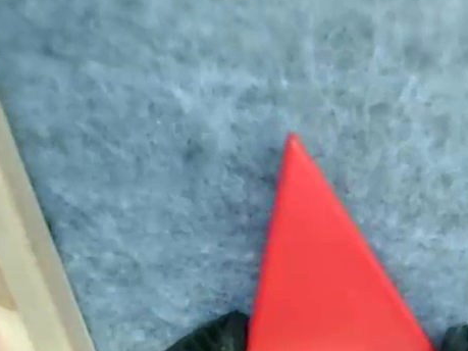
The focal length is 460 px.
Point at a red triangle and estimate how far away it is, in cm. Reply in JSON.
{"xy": [338, 345], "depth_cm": 10.6}
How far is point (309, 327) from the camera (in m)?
0.105
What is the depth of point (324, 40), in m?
0.089
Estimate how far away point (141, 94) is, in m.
0.094
